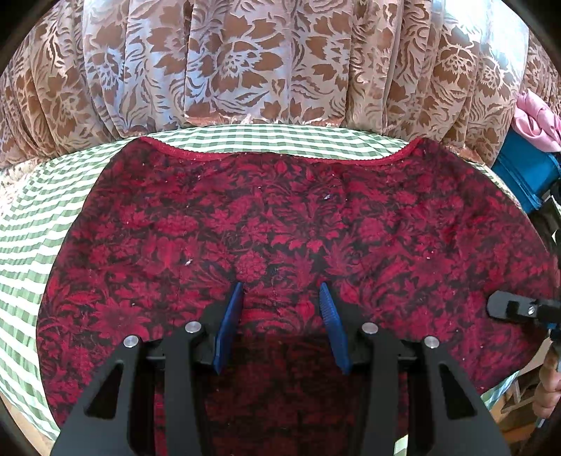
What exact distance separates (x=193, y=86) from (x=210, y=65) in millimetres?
56

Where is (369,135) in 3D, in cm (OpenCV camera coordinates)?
(20.4, -22.5, 42.5)

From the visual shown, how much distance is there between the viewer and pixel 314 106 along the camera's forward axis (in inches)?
17.21

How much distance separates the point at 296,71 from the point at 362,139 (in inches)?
8.31

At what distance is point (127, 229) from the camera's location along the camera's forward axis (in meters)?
0.116

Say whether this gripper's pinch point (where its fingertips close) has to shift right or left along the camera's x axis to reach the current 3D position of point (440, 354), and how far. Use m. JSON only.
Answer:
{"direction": "right", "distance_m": 0.056}

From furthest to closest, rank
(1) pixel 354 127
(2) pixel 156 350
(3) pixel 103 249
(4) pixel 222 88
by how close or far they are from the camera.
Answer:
(1) pixel 354 127 > (4) pixel 222 88 > (3) pixel 103 249 > (2) pixel 156 350

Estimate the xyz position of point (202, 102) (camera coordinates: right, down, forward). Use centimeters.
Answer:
(-16.7, -28.6, 38.2)

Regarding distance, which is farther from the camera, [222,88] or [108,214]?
[222,88]

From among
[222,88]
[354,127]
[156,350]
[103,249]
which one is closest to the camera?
[156,350]

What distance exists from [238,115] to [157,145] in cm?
33.6

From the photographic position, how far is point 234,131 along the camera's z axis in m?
0.366

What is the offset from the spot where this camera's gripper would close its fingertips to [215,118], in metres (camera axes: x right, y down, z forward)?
(-0.143, -0.290, 0.280)

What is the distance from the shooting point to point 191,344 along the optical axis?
6.5 cm

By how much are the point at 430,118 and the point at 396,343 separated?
0.649 meters

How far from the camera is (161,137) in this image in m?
0.345

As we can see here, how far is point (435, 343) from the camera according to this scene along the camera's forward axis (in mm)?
56

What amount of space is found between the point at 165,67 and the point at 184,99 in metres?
0.089

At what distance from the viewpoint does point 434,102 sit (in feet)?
1.300

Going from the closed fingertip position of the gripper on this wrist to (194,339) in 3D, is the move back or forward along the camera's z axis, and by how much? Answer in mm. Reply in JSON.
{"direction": "back", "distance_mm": 63}

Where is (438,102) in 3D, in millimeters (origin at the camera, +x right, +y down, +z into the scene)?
(435, -364, 386)

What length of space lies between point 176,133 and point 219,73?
155mm

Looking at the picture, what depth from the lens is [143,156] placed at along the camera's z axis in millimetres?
151

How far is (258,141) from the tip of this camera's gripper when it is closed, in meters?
0.289

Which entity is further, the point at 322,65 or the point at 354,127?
the point at 354,127

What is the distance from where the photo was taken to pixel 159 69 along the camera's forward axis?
0.271m

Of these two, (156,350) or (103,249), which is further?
(103,249)
